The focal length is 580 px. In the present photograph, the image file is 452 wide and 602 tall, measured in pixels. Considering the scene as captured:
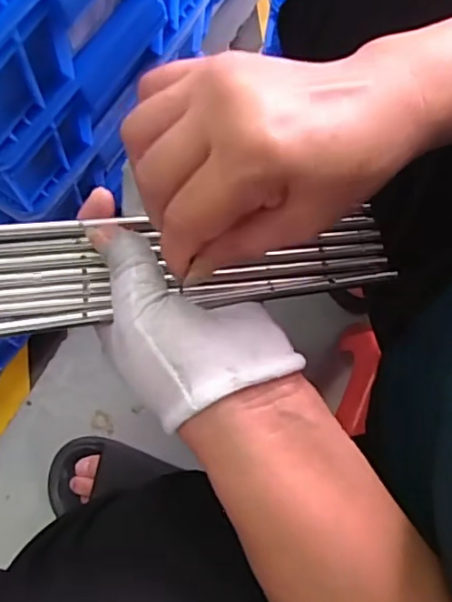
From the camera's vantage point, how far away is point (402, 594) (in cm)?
24.1

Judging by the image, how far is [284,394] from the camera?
258 millimetres

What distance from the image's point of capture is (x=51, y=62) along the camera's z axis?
1.341ft

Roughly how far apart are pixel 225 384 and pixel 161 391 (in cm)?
2.9

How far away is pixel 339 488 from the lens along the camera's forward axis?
0.838 ft

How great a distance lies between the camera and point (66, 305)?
280 mm

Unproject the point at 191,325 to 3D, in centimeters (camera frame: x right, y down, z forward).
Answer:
(-1.6, 1.1, 25.6)

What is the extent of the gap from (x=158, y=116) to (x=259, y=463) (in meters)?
0.15

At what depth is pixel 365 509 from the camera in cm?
25.8

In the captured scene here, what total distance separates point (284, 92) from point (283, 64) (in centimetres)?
3.1

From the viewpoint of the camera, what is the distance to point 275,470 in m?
0.24

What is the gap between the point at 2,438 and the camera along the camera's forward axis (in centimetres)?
65.8

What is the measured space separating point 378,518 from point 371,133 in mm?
164

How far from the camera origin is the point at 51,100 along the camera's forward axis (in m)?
0.42

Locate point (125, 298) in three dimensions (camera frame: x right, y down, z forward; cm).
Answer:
(-4.6, -0.1, 25.9)

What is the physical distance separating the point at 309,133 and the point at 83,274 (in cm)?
13.2

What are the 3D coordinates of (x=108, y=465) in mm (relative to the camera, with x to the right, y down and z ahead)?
(-125, 172, 604)

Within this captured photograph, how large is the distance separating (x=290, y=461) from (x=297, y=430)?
0.01 m
